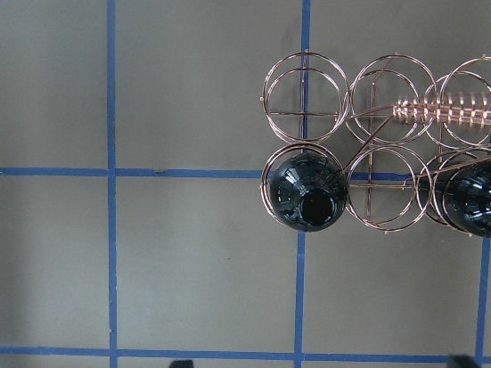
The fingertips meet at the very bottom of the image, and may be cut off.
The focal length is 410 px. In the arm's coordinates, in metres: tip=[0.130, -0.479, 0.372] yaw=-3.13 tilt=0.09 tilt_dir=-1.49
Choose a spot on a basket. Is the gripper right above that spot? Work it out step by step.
Basket: at (392, 90)
Spot straight below the gripper: (299, 251)
Error right in the image ≈ 0.121 m
Error up in the image ≈ 0.202 m
Image right, in the arm's axes = (cos(yaw), sin(yaw)) = (cos(-3.13), sin(-3.13)) = (-1.000, -0.012)
Image up, in the arm's axes = (-sin(yaw), cos(yaw)) = (0.012, -1.000)
Move = error right × image right + error up × image up = 0.121 × (-1.000, -0.012) + 0.202 × (0.012, -1.000) = (-0.119, -0.203) m
New position = tip + move = (0.130, -0.479) + (-0.119, -0.203) = (0.011, -0.682) m
Distance to move = √((-0.119)² + (-0.203)²) = 0.235 m
Lined up (within 0.02 m)? 0.235 ≥ 0.02, so no
